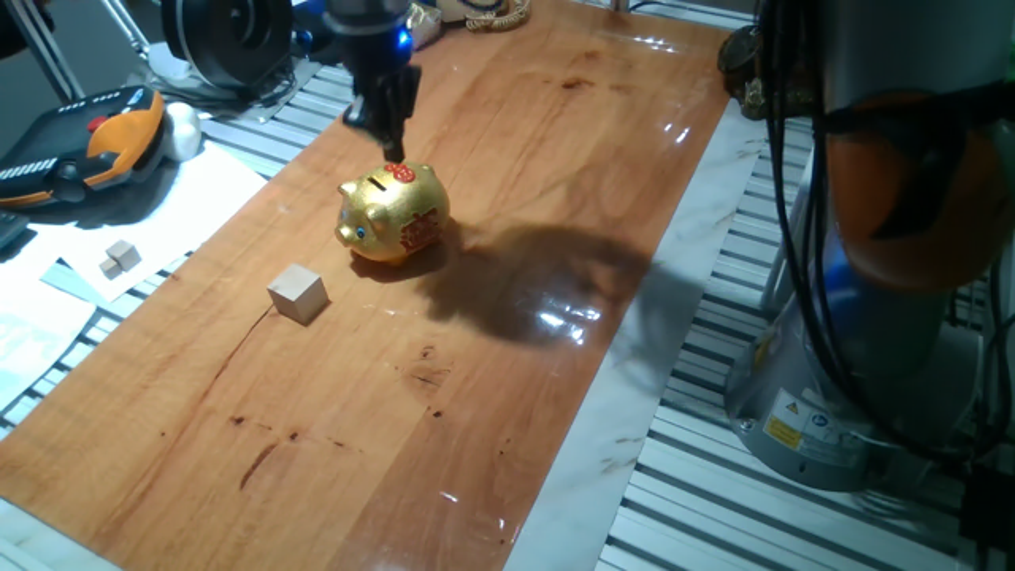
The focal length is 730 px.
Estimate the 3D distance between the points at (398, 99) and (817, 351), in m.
0.501
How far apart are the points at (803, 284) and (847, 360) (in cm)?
8.3
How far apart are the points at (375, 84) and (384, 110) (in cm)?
3.7
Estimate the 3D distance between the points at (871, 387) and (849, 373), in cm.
2.4
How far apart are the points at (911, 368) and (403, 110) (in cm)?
57.2
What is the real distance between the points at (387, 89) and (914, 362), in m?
0.570
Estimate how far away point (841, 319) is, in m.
0.664
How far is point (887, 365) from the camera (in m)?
0.648
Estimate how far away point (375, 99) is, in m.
0.761
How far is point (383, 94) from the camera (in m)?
0.770
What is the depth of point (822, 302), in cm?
67.7
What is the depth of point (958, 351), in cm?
66.5
